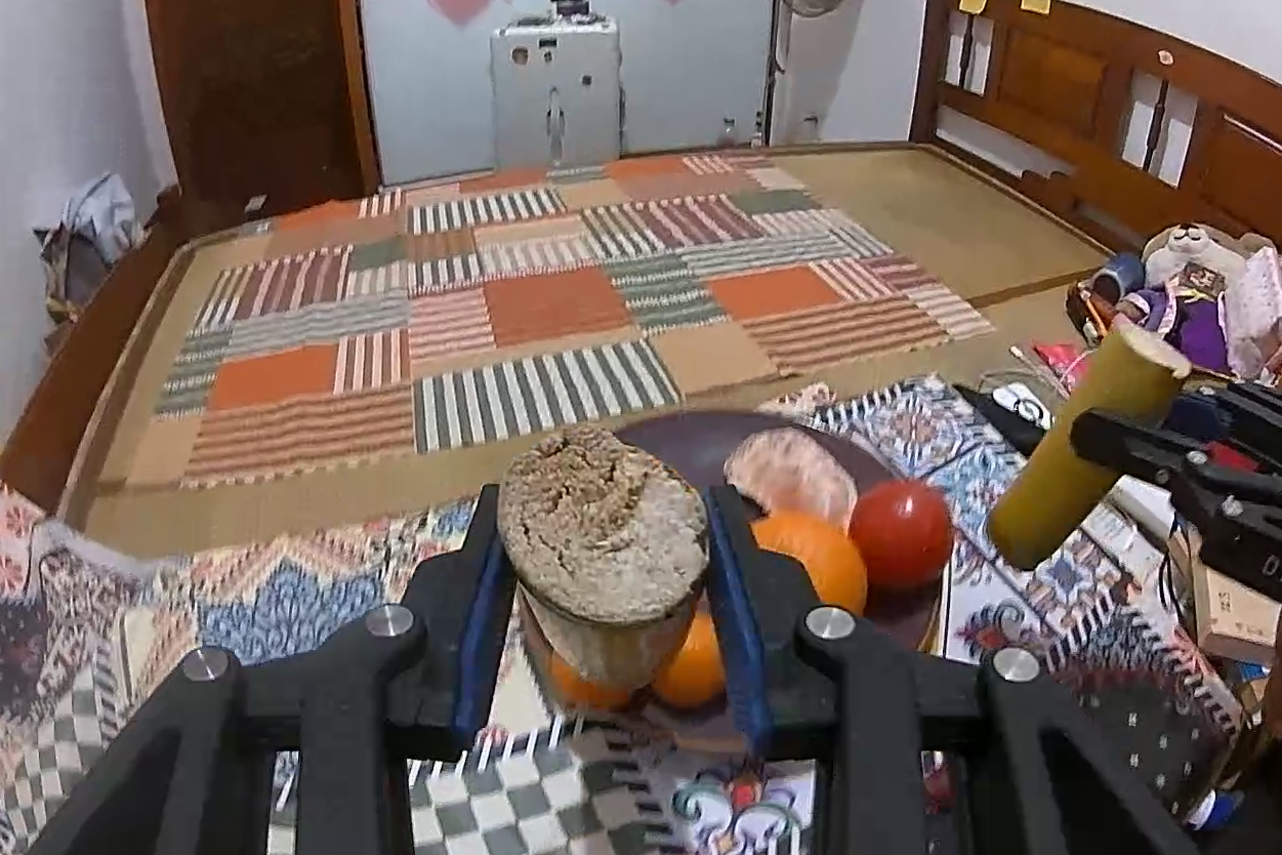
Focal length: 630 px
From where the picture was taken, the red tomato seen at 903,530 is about 23.2 cm away.
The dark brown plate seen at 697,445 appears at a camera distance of 33.8 cm.
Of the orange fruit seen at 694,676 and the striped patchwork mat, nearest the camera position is the orange fruit.
